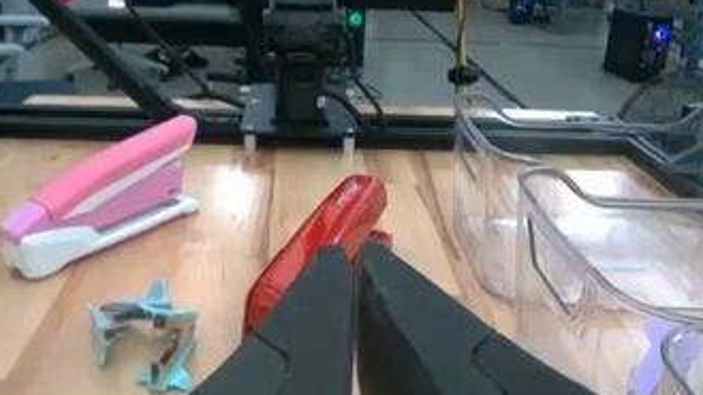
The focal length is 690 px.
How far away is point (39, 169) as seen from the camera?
0.654 m

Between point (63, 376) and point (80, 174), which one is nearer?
point (63, 376)

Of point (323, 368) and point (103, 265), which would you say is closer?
point (323, 368)

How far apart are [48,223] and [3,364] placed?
112 mm

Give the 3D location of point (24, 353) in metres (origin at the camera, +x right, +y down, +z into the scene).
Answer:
(-0.191, 0.091, 0.393)

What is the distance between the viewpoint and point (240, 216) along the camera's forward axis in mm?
584

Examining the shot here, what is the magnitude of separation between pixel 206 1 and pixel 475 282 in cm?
99.0

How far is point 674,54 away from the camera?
4.704 meters

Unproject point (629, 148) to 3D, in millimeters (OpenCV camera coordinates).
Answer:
(302, -55, 787)

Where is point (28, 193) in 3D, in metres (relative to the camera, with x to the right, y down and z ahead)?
(-0.292, -0.004, 0.604)

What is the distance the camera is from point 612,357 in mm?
371

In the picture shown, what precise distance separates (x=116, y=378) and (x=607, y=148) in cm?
60.6

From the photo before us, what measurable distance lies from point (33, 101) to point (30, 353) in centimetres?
51.1

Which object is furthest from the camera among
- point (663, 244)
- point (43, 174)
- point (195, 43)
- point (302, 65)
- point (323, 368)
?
point (195, 43)

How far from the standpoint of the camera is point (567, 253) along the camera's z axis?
34.0 cm

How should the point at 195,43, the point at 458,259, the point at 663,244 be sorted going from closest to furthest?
1. the point at 458,259
2. the point at 663,244
3. the point at 195,43

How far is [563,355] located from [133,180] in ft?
1.053

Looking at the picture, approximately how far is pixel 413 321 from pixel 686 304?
477 mm

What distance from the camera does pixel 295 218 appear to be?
23.09 inches

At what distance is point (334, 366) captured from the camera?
6.8 cm

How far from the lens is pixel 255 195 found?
63.0 centimetres

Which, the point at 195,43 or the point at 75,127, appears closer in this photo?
the point at 75,127

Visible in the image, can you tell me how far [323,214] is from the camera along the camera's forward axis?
0.460 m
